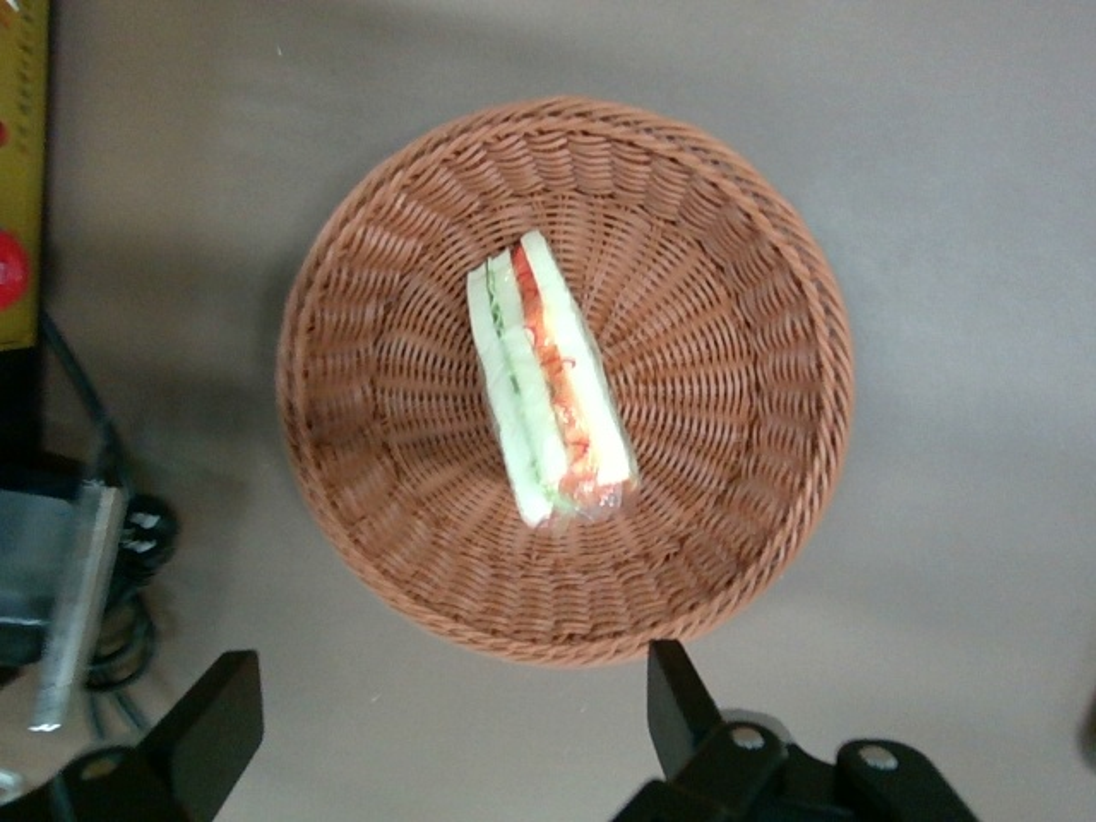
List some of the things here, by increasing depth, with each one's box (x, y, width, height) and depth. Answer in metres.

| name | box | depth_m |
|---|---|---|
| wrapped sandwich | [468, 231, 169, 296] | 0.276 |
| brown wicker basket | [277, 98, 576, 566] | 0.363 |

